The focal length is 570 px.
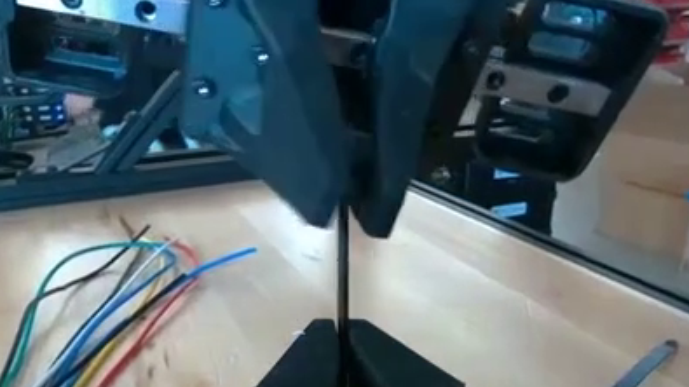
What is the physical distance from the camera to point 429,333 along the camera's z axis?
0.244m

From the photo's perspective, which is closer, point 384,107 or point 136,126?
point 384,107

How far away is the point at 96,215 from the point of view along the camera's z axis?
410 mm

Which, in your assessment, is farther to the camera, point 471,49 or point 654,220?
point 654,220

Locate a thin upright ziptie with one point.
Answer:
[341, 283]

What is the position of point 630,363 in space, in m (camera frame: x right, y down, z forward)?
(0.109, 0.066, 0.223)

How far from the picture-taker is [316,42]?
0.124 meters

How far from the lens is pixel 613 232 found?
9.003 feet

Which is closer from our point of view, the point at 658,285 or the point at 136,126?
the point at 658,285

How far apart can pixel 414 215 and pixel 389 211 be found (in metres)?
0.308

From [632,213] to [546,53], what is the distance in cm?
275.7

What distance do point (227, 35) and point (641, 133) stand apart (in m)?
2.867

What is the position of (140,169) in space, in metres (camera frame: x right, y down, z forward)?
(-0.172, -0.020, 0.464)

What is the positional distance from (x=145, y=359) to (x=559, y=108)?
0.588 ft

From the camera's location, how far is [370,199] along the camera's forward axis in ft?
0.338

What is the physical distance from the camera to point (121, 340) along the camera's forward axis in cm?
23.3

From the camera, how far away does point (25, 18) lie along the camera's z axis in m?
0.156

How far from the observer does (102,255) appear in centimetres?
33.0
